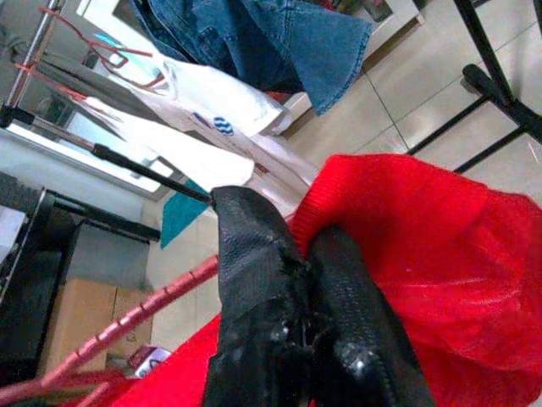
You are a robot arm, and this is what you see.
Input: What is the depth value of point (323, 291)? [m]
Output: About 0.065m.
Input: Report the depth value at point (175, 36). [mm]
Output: About 498mm.
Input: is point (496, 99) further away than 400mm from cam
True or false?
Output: True.
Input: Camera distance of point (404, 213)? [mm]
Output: About 96mm.
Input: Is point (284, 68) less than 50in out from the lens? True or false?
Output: True.
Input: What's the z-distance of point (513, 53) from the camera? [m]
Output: About 0.931m.
